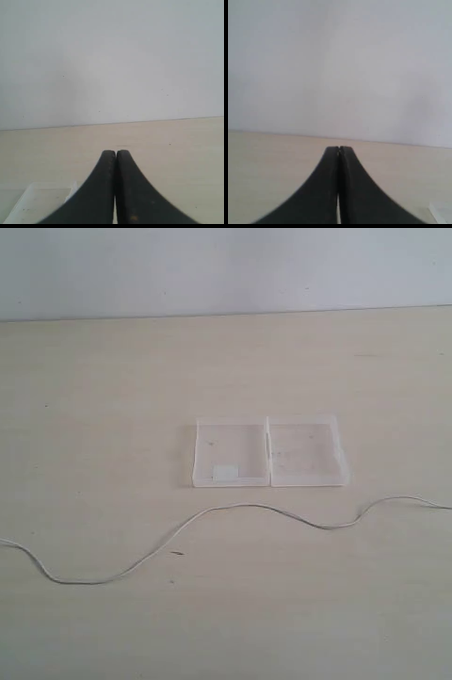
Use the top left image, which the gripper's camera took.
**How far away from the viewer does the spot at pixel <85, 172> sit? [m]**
I'd estimate 0.499 m.

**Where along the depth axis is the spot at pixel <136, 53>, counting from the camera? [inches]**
Depth: 23.8 in.

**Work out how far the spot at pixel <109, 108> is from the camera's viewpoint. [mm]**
The spot at pixel <109, 108> sits about 686 mm away.

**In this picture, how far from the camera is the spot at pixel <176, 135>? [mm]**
I'd estimate 599 mm.

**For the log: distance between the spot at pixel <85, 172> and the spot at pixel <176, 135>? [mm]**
They're about 255 mm apart.

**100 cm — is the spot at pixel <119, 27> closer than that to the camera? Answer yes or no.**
yes

